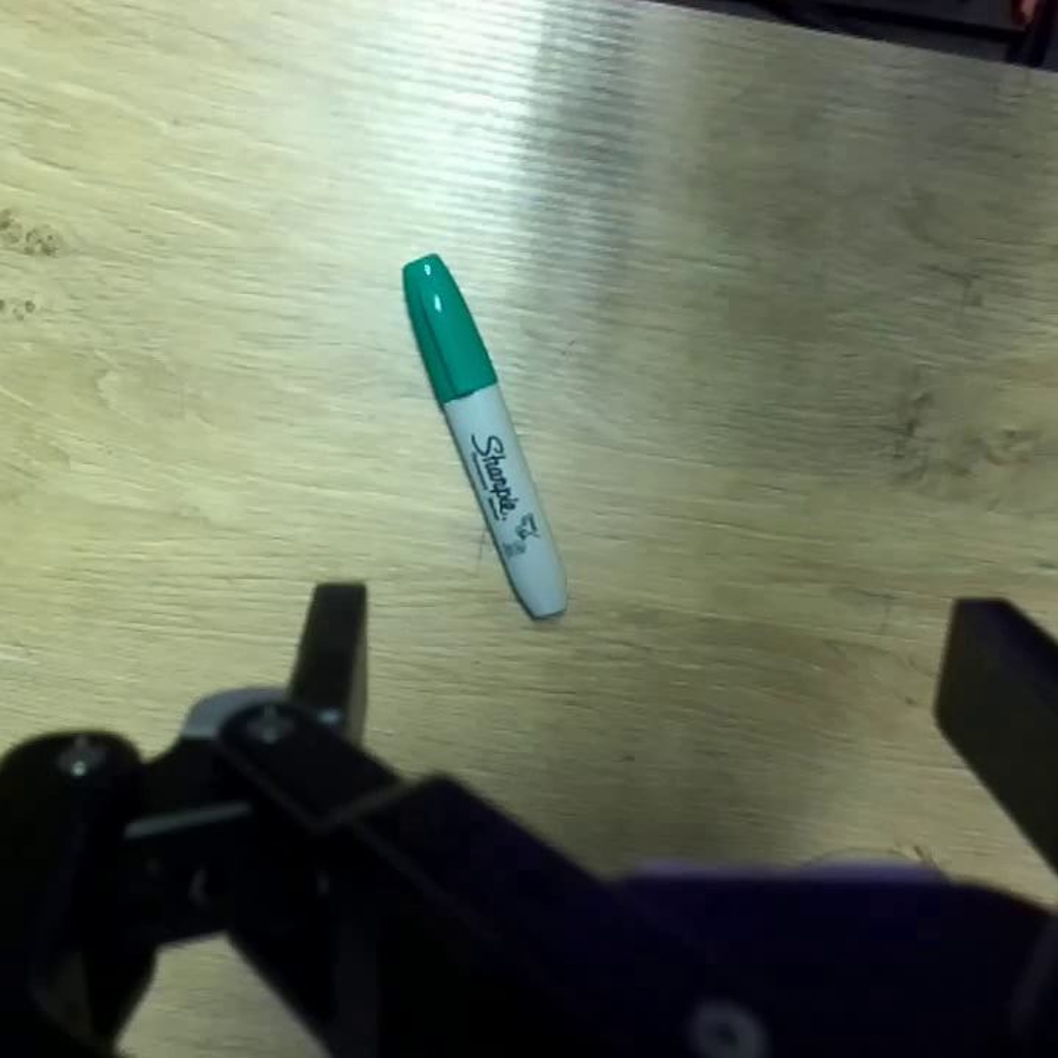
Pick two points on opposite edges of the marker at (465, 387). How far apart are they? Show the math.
Real size ≈ 14.1 cm
Opposite edges: (418, 257), (550, 619)
Size in the image = √((550 - 418)² + (619 - 257)²) = 385 px
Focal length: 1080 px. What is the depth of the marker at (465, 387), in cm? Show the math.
Depth = focal length · real size / size in the image = 1080 · 14.1 / 385 = 39.6 cm
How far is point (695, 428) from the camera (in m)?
0.40
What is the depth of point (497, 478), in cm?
39.4
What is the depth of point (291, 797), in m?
0.11
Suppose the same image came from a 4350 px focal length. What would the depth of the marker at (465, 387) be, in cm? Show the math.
Depth = focal length · real size / size in the image = 4350 · 14.1 / 385 = 159.3 cm
